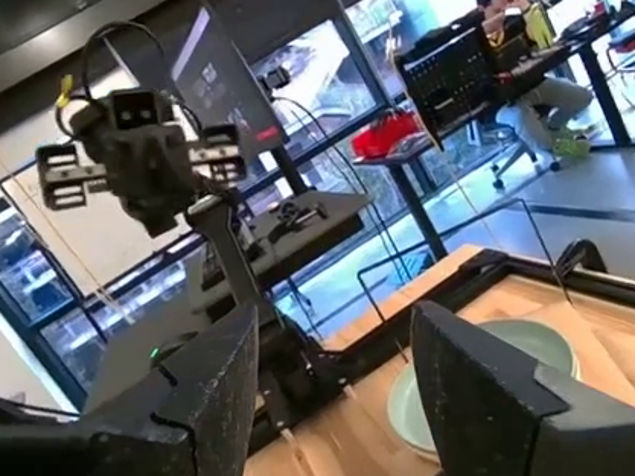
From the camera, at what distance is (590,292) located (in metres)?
0.64

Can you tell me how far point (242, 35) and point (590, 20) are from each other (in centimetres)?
219.9

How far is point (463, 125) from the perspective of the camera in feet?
8.39

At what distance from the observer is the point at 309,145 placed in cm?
370.5

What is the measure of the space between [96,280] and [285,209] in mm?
2483

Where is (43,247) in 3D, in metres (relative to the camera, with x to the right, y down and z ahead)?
(-1.863, 0.062, 3.262)

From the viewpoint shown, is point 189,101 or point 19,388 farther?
point 19,388

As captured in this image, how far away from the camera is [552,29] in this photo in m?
3.09

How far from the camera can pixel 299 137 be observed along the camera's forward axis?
3686 millimetres

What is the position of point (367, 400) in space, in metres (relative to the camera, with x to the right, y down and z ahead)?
(0.068, 0.224, 0.683)

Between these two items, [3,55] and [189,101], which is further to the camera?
[3,55]

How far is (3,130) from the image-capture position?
3251 mm

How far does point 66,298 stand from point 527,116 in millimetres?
3455

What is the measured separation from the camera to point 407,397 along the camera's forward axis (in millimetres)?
552

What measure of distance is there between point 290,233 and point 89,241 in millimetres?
2593

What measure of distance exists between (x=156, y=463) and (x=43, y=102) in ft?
12.66

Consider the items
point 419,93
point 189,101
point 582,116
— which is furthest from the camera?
point 582,116

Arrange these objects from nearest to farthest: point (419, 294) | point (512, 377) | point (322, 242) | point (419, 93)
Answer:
point (512, 377), point (419, 294), point (322, 242), point (419, 93)

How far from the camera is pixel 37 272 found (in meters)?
3.33

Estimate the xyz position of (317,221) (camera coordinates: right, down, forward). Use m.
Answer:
(-0.001, -0.038, 1.126)

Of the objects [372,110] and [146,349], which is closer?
[146,349]

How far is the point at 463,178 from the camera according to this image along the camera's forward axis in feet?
12.18
